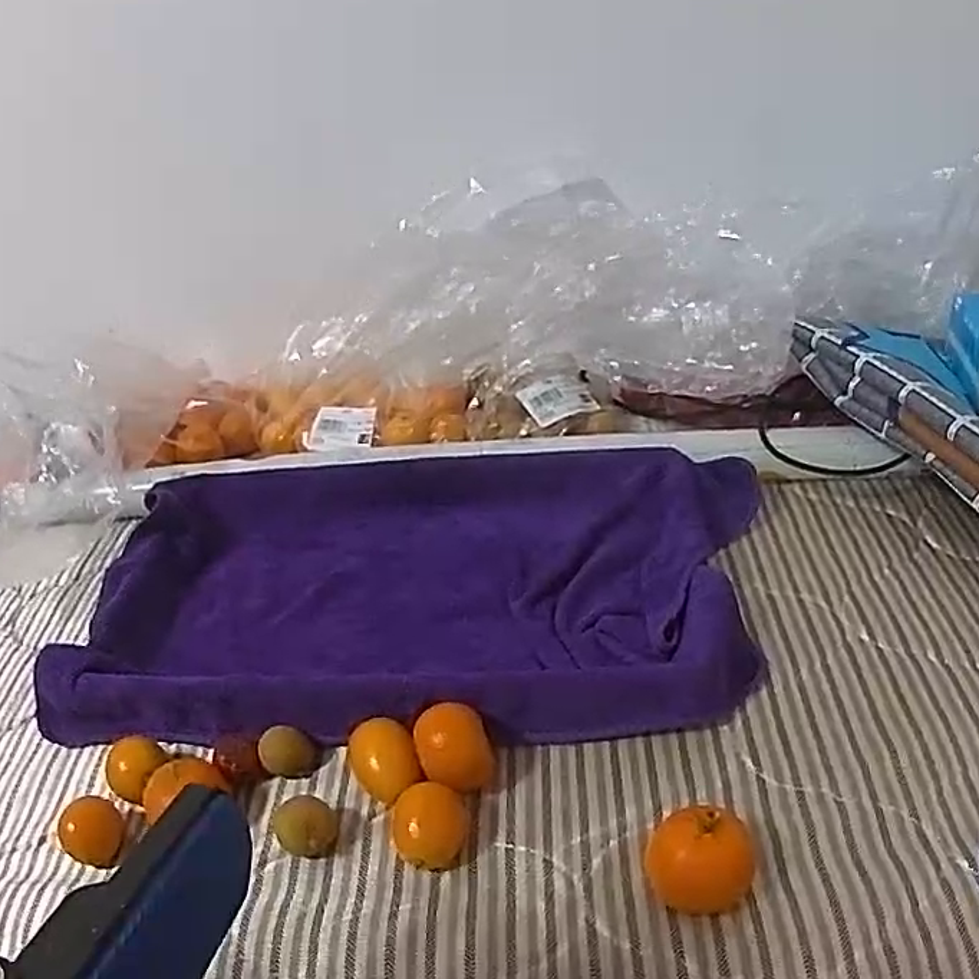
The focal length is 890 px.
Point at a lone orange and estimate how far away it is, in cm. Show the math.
Location: (702, 857)
Endpoints: (642, 860), (758, 860)
Apparent size = 758 - 642 = 116 px
Physical size ≈ 4.4 cm
Distance = focal length · physical size / apparent size = 890 · 4.4 / 116 = 33.8 cm
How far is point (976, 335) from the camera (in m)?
0.576
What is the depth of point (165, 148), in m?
0.596
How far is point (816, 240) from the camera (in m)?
0.645
